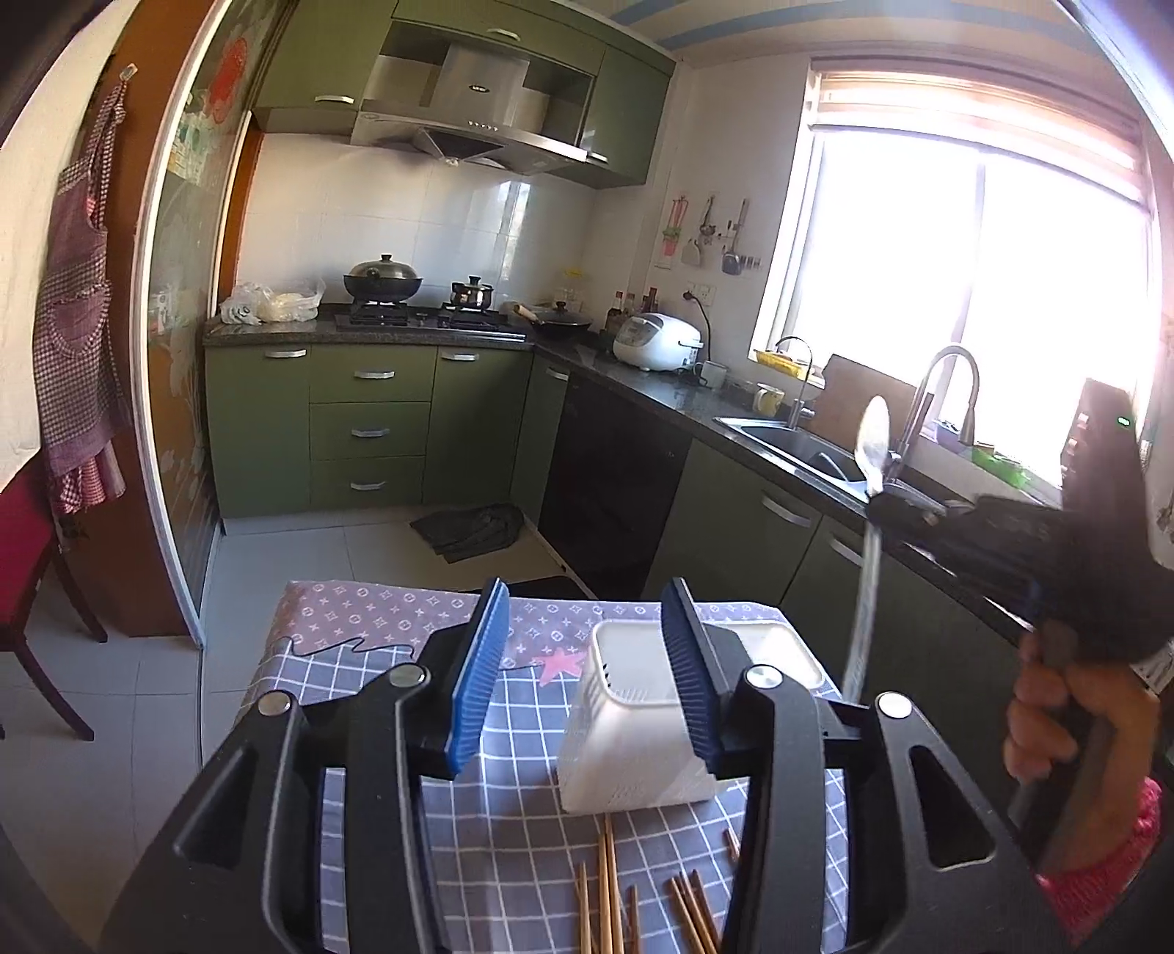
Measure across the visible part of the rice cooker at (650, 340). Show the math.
Actual size ≈ 30.9 cm
Edge pixels: (619, 330), (696, 356)
Size in the image = √((696 − 619)² + (356 − 330)²) = 81 px
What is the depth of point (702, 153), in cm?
157.1
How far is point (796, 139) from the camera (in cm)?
121.1
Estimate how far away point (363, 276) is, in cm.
140.0
